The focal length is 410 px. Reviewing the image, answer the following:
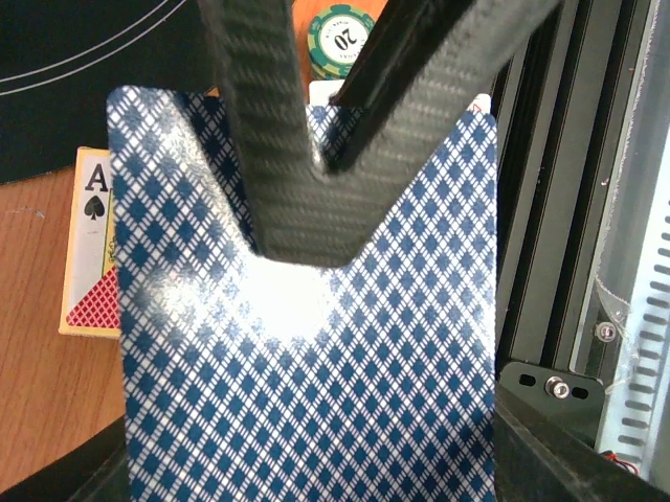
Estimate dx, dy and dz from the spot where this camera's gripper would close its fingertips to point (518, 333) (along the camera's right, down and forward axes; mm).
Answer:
(113, 14, 152)

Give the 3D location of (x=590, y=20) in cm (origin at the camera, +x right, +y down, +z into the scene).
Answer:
(16.6, -14.9, 25.9)

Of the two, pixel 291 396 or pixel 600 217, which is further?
pixel 600 217

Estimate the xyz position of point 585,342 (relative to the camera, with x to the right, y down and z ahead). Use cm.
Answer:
(15.8, 5.5, 25.2)

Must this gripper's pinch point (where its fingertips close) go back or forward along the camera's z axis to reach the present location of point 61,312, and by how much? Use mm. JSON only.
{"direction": "forward", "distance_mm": 99}

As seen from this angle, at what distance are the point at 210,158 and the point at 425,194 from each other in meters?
0.03

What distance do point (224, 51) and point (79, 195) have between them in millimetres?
183

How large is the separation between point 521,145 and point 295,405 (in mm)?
247

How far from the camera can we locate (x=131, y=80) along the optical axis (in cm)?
22.0

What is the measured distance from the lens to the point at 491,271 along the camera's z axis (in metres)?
0.07

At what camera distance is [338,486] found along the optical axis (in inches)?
2.55

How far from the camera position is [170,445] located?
58 millimetres

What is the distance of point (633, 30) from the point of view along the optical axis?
26.2 cm

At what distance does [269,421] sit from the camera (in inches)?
2.41

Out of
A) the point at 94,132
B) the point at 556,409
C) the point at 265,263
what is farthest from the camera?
the point at 556,409

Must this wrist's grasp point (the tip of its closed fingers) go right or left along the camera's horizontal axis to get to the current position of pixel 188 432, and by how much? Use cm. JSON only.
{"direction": "left", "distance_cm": 2.1}

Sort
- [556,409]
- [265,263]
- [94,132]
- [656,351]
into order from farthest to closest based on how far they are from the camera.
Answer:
[656,351] > [556,409] > [94,132] > [265,263]

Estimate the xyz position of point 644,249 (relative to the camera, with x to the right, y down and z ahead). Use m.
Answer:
(0.201, -0.002, 0.259)

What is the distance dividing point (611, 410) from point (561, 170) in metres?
0.15

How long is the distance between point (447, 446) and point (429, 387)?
11mm

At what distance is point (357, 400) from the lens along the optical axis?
0.07 meters

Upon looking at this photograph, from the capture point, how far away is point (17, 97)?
0.21 m

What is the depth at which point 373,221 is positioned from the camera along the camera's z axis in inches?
2.47

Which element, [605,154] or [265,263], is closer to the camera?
[265,263]

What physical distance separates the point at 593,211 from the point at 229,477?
10.73 inches

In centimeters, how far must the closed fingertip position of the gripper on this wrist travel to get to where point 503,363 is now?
18.5
